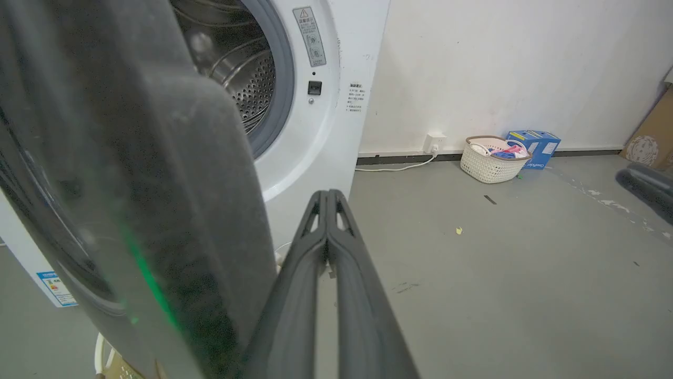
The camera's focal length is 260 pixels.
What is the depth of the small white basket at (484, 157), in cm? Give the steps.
Physical span ≈ 28.0 cm
Opposite edges: (463, 153), (522, 166)
Span in pixels = √((522 - 463)² + (166 - 153)²) = 60 px
Distance = focal length · physical span / span in pixels = 260 · 28.0 / 60 = 121.3 cm
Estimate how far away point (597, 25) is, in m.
1.075
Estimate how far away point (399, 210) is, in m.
0.968
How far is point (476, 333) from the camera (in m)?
0.602
